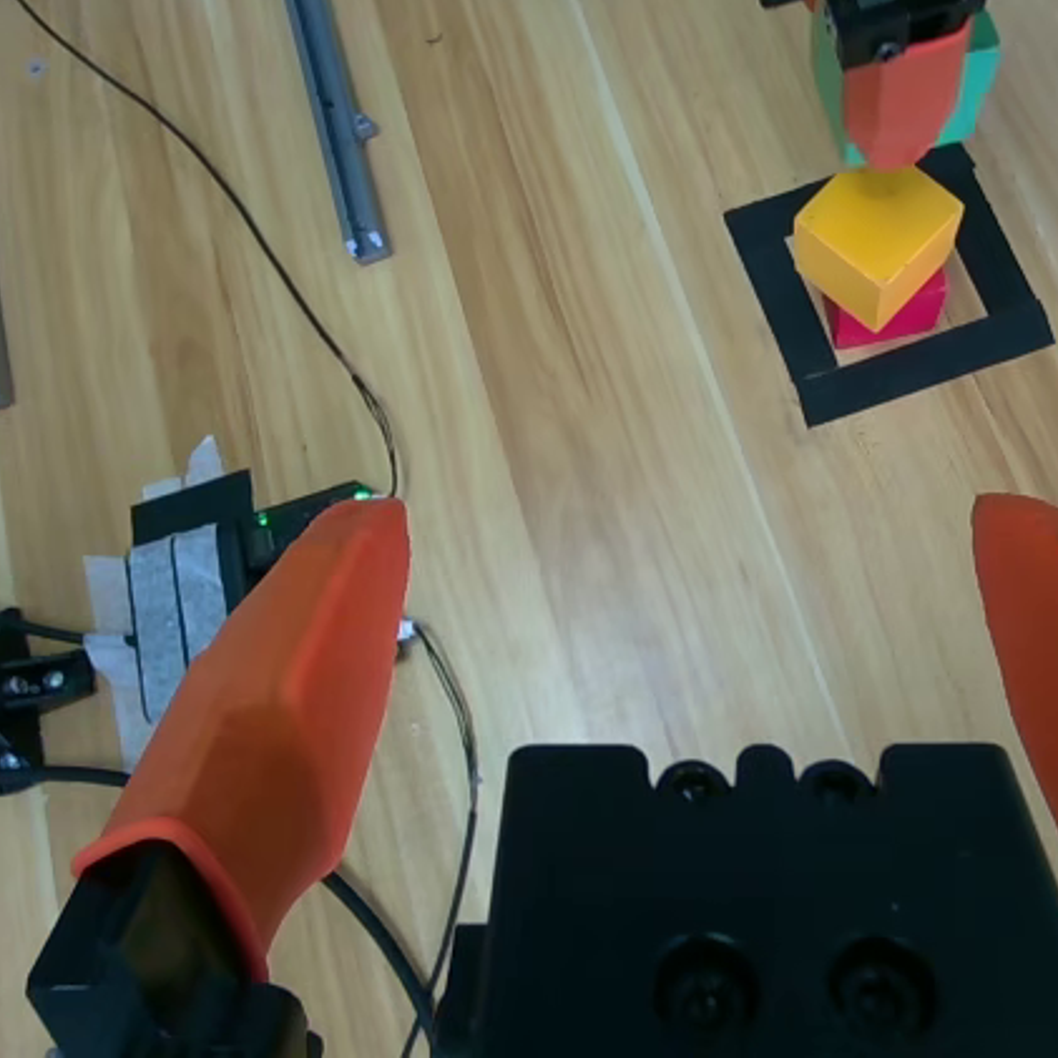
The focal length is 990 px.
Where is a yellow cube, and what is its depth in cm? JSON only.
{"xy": [873, 234], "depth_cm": 32.1}
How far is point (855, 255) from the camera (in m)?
0.320
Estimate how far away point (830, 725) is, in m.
0.362
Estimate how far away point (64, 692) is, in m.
0.400
